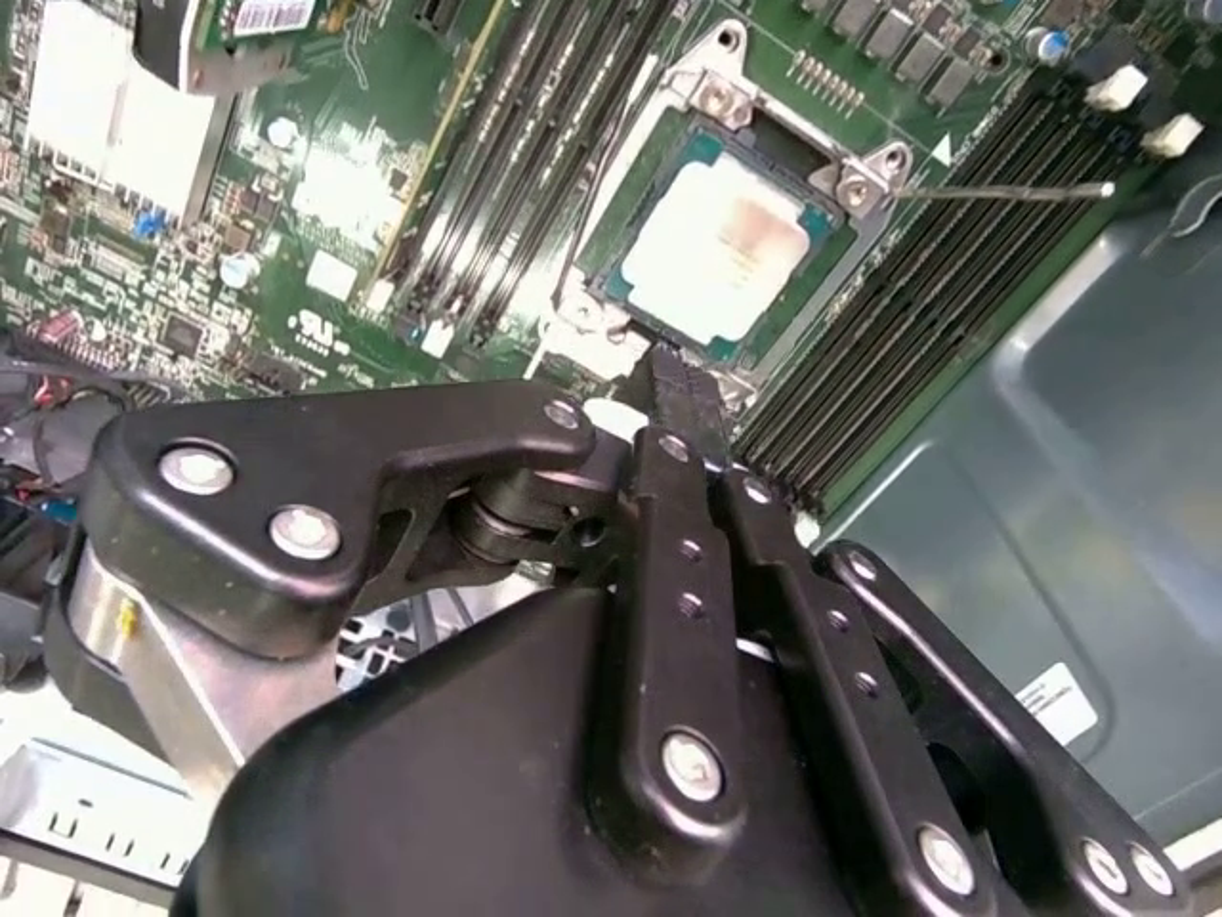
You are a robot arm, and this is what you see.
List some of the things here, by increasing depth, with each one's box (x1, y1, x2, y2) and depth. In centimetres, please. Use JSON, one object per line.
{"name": "green motherboard", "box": [0, 0, 1214, 453], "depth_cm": 21.3}
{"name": "black RAM slot", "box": [735, 80, 1138, 504], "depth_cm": 22.3}

